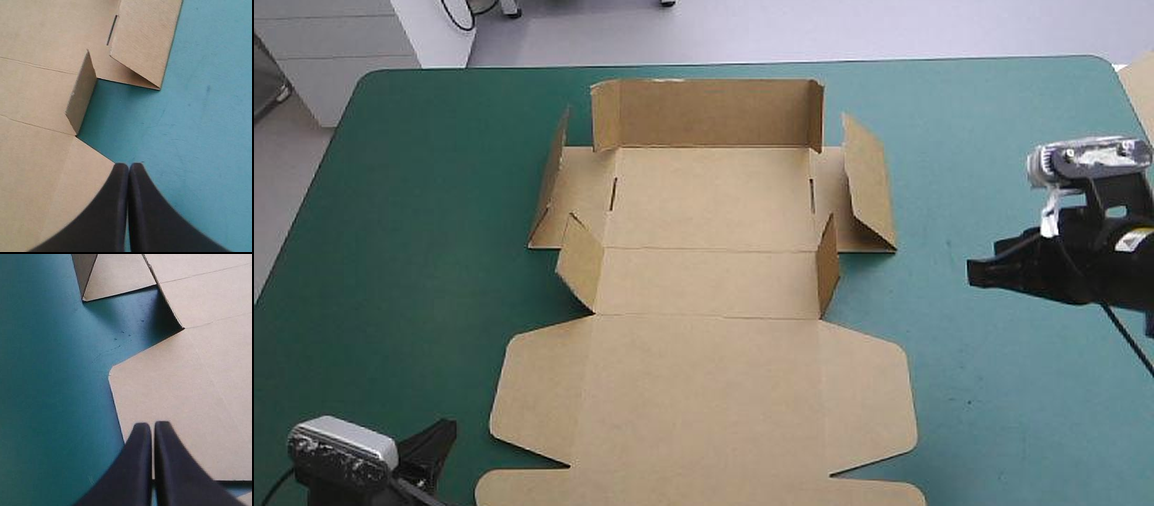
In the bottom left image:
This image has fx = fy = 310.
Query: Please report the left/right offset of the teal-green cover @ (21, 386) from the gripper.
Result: 130 mm to the left, roughly.
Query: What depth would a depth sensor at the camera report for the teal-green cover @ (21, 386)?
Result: Looks like 318 mm.
